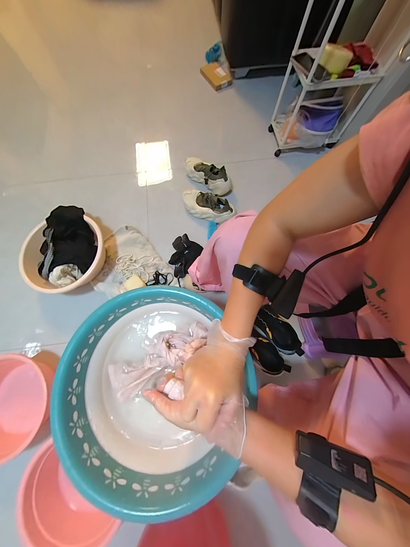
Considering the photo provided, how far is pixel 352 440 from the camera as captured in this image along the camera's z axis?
0.264 metres

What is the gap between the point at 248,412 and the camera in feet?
0.873

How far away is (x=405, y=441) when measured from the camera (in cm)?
25.5

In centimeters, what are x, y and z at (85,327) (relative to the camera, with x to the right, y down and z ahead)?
(-24.0, 10.8, 36.9)

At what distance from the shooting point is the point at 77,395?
0.367 meters

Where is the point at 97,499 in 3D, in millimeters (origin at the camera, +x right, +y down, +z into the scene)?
(-174, 366, 298)

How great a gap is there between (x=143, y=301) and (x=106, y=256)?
0.515 metres

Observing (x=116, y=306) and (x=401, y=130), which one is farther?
(x=116, y=306)

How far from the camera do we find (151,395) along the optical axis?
0.931 ft

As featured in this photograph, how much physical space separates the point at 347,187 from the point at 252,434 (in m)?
0.313

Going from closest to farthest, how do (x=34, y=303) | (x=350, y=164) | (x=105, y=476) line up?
(x=350, y=164)
(x=105, y=476)
(x=34, y=303)

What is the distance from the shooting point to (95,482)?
1.015 ft

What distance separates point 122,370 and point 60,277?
1.572 feet

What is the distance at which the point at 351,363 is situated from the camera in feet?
1.228

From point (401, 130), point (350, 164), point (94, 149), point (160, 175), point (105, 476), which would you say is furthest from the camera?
point (94, 149)

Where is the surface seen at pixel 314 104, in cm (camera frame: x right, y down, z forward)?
(52.7, -81.4, 88.9)

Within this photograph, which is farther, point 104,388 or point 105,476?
point 104,388

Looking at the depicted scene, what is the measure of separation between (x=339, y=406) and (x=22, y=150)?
2.245 meters

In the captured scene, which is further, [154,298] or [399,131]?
[154,298]

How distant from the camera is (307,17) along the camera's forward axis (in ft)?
2.485

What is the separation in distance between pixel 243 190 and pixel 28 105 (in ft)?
4.991

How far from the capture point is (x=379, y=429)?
27.1 cm

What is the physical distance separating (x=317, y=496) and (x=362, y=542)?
47mm
